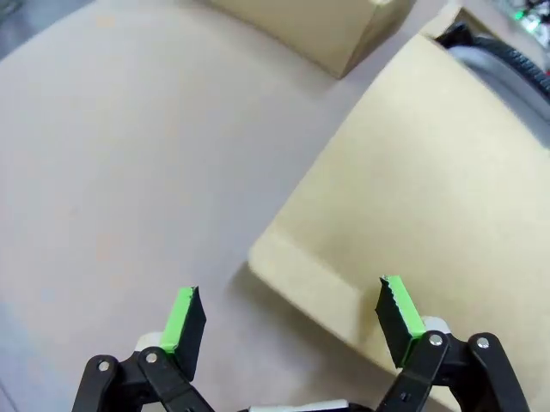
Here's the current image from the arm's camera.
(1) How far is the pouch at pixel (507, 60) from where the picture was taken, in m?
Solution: 0.187
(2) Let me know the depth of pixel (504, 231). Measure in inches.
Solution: 5.3
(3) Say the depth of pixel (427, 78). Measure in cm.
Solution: 15.9
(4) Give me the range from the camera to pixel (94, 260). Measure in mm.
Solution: 163
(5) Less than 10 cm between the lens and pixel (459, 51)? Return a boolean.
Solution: False
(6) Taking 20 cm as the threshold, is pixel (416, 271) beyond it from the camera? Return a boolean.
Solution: False
